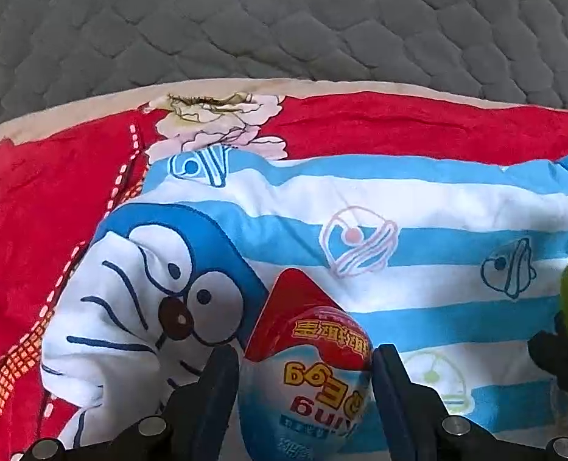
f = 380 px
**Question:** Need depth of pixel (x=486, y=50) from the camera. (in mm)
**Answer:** It's roughly 336 mm from the lens.

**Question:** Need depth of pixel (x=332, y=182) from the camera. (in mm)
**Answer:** It's roughly 168 mm from the lens.

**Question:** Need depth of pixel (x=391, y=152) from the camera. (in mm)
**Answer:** It's roughly 254 mm from the lens.

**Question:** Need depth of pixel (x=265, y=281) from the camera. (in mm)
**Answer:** It's roughly 167 mm from the lens.

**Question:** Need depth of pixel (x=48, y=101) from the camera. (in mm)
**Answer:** It's roughly 359 mm from the lens.

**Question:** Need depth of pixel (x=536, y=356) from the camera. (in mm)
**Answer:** It's roughly 131 mm from the lens.

